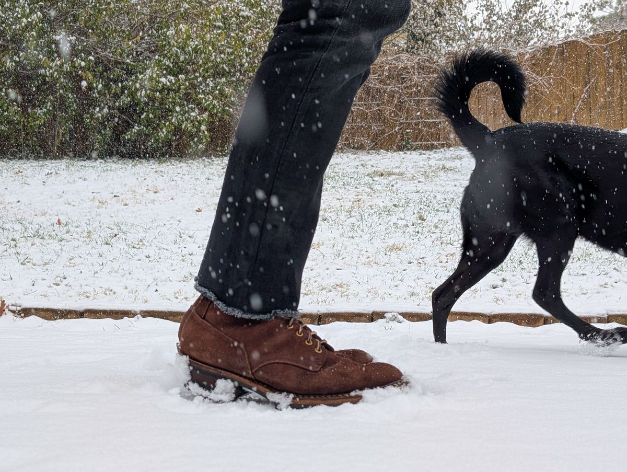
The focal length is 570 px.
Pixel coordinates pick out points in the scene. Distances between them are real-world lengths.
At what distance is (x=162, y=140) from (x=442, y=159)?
203 inches

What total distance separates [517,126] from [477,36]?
991 centimetres

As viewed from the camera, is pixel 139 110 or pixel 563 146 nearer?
pixel 563 146

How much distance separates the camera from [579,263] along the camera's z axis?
446 cm

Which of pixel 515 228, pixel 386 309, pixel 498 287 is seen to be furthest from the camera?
pixel 498 287

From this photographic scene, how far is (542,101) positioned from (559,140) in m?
9.31

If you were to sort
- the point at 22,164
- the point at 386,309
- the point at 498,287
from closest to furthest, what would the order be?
the point at 386,309
the point at 498,287
the point at 22,164

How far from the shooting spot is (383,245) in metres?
4.98

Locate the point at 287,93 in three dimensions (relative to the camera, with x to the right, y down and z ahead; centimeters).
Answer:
(-6, -30, 122)

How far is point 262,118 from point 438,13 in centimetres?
1150

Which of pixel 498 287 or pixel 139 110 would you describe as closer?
pixel 498 287

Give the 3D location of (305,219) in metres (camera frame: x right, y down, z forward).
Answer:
(-0.02, -0.04, 1.24)

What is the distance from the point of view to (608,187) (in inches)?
94.3

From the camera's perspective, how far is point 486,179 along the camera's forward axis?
243 centimetres

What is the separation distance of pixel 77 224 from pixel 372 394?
5.25 meters

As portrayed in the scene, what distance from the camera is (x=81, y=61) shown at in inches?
400

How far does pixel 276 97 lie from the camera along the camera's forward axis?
1226mm

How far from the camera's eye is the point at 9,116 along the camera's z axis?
1036 cm

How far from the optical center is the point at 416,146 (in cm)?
1162

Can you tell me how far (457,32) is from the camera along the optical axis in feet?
37.8

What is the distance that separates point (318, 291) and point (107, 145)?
8649 millimetres

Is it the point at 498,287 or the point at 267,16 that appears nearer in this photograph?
the point at 498,287

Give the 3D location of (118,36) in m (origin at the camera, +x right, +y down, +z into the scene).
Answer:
(-3.63, -3.71, 10.59)
